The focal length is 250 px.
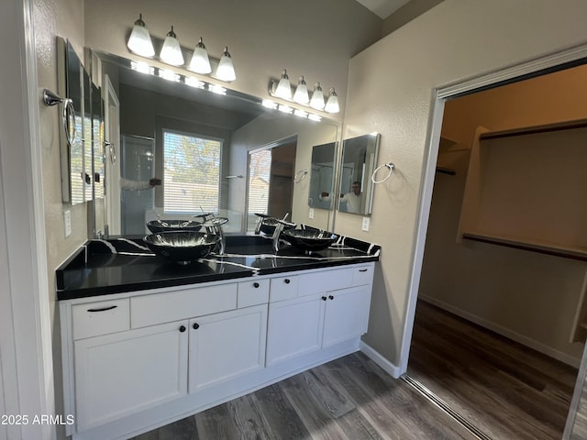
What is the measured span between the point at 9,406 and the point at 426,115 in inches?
97.6

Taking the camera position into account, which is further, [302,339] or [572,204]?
[572,204]

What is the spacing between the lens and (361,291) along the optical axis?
2068 mm

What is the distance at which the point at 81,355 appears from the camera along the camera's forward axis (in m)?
1.13

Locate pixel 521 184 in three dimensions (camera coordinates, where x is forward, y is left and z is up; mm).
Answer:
(2561, -2304, 357)

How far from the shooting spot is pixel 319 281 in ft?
5.96

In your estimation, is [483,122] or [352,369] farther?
[483,122]

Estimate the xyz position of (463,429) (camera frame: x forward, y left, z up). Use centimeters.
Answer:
(153, -103, -127)

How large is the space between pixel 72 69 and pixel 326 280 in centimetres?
180

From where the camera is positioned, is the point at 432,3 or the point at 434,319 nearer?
the point at 432,3

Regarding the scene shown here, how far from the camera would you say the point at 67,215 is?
1154mm

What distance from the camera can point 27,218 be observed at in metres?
0.81

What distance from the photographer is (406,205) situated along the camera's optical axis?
1.86 m

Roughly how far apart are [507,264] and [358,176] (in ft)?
6.18

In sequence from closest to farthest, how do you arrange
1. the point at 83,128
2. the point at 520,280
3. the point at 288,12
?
the point at 83,128
the point at 288,12
the point at 520,280

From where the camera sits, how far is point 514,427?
156 centimetres

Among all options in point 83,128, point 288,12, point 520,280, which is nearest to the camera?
point 83,128

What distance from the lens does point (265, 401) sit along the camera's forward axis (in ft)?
5.44

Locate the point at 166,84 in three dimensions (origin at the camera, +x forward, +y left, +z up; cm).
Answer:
(167, 84, 89)

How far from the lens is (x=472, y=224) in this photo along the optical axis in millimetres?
2863

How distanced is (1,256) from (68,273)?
438 mm

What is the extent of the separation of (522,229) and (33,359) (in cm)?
364

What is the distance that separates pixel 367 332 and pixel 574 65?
210cm
